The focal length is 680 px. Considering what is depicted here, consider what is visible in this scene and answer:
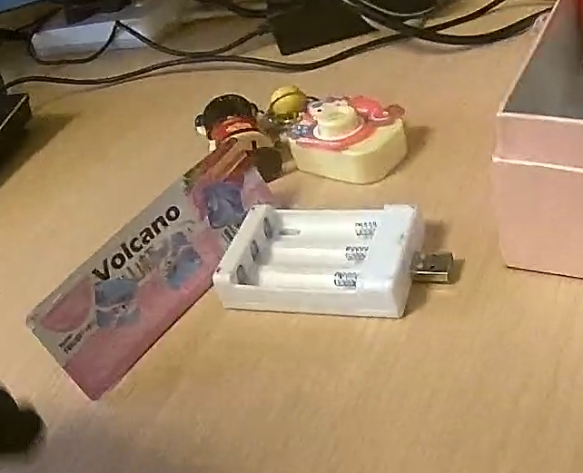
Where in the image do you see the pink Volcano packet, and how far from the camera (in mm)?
[147,288], 277 mm

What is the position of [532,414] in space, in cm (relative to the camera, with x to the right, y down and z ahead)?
(7.6, 5.6, 20.1)

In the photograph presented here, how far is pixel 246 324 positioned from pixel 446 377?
87 mm

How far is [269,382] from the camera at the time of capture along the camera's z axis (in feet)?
0.801

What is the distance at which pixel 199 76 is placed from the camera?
1.553ft

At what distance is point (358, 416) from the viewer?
0.726ft

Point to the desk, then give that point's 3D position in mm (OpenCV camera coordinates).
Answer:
(519, 415), at (72, 57, 202)

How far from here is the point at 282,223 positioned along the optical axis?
293 millimetres

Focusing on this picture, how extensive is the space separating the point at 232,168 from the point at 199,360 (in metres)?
0.089

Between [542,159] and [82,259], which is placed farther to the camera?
[82,259]

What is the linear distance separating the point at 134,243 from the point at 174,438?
0.266 feet

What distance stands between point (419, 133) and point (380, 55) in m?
0.102

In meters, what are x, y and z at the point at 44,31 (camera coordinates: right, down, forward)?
(-0.249, -0.204, 0.616)

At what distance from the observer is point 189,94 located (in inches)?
17.91

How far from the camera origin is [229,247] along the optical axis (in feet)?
0.927

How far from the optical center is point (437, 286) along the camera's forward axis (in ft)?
0.840

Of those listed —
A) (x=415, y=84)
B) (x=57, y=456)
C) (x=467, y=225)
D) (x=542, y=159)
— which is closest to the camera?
(x=542, y=159)

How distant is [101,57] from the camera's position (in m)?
0.572

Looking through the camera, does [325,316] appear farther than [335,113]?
No
